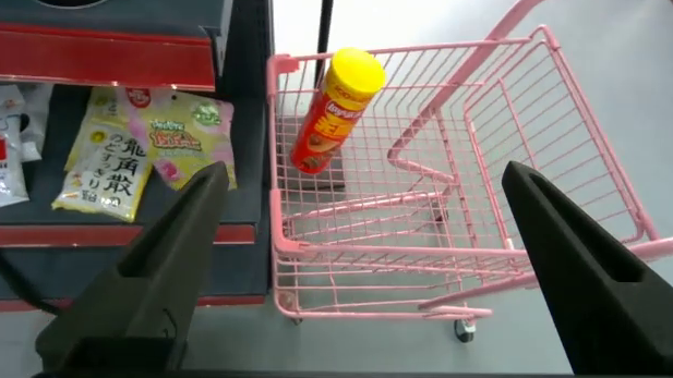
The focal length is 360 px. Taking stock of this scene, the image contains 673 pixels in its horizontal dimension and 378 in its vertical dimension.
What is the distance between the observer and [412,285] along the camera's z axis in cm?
112.8

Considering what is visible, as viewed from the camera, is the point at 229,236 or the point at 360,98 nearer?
the point at 360,98

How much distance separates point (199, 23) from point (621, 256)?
27.8cm

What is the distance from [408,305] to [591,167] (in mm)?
1027

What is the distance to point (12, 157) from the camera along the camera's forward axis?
0.593 meters

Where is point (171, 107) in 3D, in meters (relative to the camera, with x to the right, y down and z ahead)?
(-0.236, -0.116, 0.512)

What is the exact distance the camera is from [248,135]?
69.5 cm

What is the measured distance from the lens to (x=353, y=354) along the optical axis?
1044mm

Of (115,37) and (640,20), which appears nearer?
(115,37)

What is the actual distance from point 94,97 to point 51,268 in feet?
1.735

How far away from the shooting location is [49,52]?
0.254 meters

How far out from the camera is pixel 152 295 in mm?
70

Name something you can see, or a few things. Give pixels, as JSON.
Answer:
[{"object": "pink cart", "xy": [599, 132]}]

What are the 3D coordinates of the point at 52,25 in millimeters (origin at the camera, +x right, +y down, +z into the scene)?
(-194, -112, 245)

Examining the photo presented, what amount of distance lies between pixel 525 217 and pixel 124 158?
2.225 feet

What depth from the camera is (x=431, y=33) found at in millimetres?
1750

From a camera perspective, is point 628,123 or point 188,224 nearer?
point 188,224

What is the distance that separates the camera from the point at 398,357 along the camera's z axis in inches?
41.64
